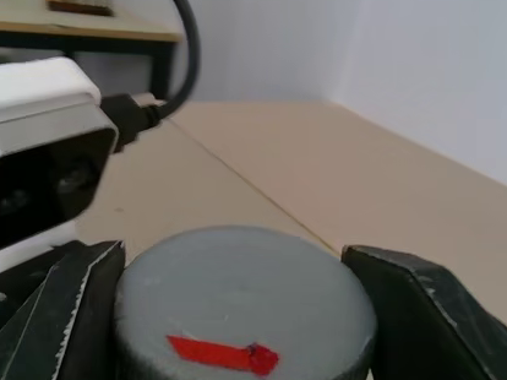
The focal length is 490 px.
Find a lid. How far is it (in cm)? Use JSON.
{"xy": [245, 334], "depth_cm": 7.7}
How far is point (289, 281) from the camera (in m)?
0.090
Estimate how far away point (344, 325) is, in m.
0.080
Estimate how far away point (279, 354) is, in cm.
7.4
